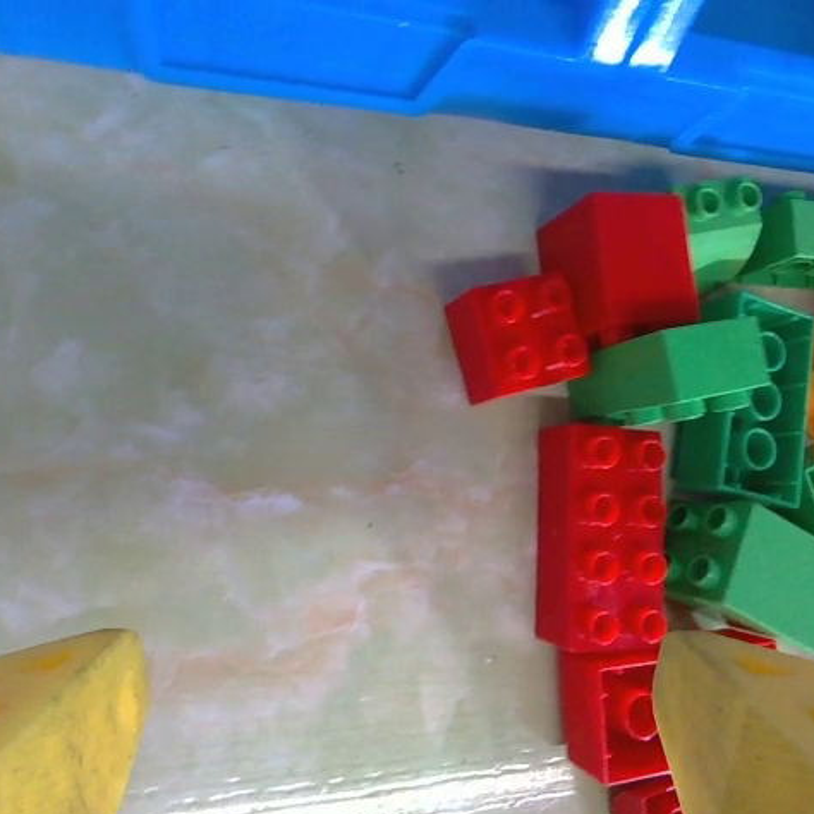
Counting pixel columns from the left edge, does the green brick @ 744,565 sit in a higher-numbered column than the red lego @ 619,244? yes
If the arm must stay on the far side of the green brick @ 744,565 from the red lego @ 619,244, which side of the green brick @ 744,565 should it be on, right or left? right
